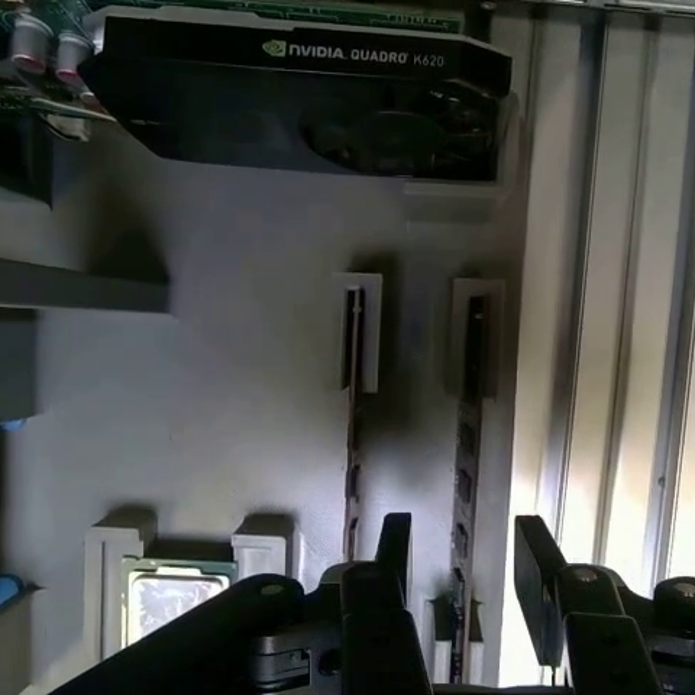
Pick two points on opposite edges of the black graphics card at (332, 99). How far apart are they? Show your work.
Real size ≈ 9.0 cm
Edges: (79, 74), (500, 116)
Apparent size = √((500 − 79)² + (116 − 74)²) = 423 px
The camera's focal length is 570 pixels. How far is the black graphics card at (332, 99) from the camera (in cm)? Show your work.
Depth = focal length × real size ÷ apparent size = 570 × 9.0 ÷ 423 = 12.1 cm
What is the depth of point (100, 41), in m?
0.117
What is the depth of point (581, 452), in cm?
19.9
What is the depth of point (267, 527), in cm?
18.7
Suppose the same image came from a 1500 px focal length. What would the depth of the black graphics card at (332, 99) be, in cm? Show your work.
Depth = focal length × real size ÷ apparent size = 1500 × 9.0 ÷ 423 = 31.9 cm
